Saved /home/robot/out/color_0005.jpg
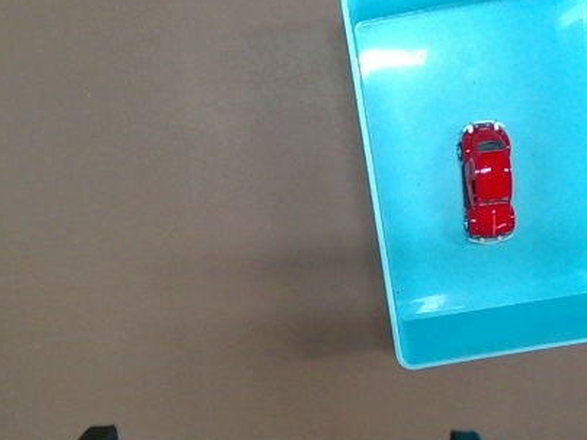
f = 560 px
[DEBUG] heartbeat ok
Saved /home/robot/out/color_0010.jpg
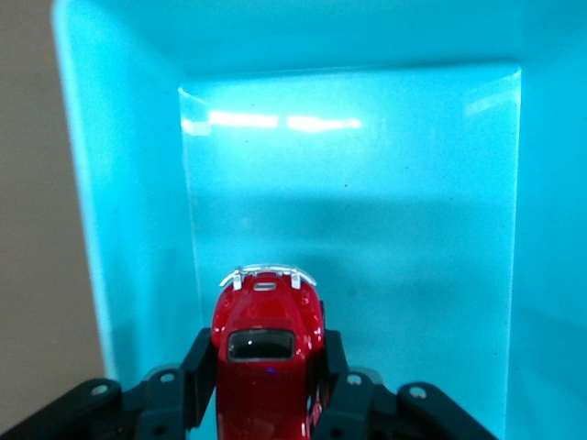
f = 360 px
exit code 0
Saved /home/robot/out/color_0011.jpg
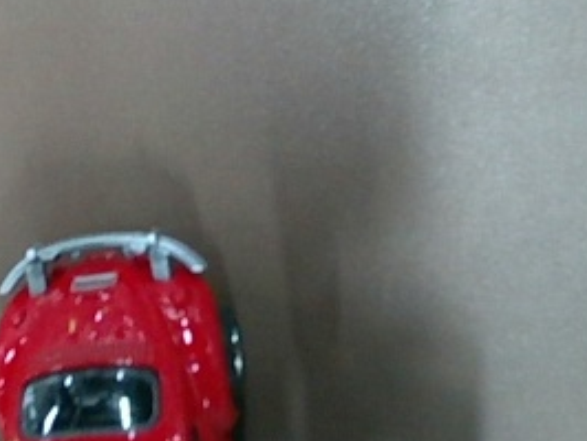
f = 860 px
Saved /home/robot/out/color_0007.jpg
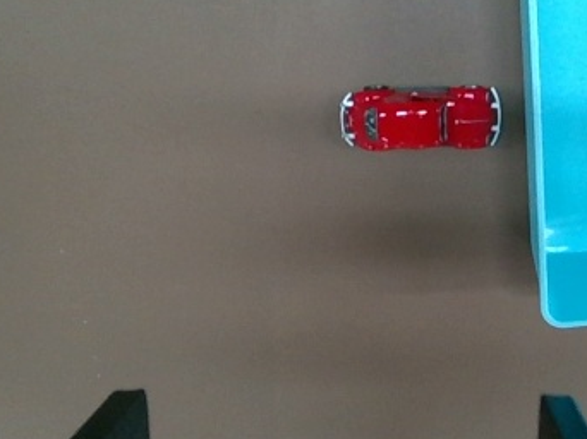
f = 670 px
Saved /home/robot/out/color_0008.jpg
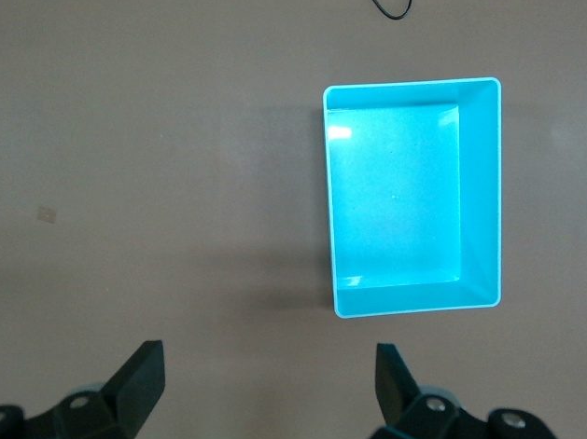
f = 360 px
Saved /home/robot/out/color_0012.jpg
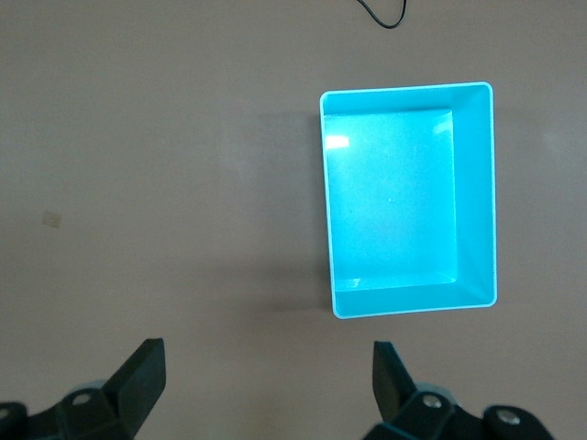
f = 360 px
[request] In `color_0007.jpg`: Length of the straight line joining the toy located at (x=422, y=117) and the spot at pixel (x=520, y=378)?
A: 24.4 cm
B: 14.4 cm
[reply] A
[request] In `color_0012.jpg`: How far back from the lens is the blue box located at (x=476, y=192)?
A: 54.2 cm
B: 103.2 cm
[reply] A
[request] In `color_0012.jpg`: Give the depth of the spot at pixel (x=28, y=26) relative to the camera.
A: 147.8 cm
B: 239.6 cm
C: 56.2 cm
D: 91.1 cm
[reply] C
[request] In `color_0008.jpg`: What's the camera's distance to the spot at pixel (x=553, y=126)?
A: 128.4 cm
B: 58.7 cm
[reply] B
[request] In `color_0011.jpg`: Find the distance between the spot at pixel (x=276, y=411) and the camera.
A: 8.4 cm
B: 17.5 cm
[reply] B
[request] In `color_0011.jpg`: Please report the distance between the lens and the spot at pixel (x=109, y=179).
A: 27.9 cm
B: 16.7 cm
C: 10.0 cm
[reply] B
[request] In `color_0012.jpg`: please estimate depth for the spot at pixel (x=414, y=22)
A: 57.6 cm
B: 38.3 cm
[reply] A
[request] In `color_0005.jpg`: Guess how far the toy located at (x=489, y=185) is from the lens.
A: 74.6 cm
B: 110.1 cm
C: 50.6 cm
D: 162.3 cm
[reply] C
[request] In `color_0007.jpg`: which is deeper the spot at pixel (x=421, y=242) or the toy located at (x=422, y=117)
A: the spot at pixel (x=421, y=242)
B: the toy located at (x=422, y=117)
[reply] A
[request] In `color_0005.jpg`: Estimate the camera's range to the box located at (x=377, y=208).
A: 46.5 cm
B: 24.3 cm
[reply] A
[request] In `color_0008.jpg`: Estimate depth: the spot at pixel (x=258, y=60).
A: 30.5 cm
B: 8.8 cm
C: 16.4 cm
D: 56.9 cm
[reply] D
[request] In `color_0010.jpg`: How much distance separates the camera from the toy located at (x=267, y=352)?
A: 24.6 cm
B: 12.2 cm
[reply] B
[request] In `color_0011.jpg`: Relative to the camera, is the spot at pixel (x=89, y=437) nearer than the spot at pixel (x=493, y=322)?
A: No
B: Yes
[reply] B
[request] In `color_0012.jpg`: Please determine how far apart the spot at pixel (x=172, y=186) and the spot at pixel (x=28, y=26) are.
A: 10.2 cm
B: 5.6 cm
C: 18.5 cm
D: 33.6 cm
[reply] D
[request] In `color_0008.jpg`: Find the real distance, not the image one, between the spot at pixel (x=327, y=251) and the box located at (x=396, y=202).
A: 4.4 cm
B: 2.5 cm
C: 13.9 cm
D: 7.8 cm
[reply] C
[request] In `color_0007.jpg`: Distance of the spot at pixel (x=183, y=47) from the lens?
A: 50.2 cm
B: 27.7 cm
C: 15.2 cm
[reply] A
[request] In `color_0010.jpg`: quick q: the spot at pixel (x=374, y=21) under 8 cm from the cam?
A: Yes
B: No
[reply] B
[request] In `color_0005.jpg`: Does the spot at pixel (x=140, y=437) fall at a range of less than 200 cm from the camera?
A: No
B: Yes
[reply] B
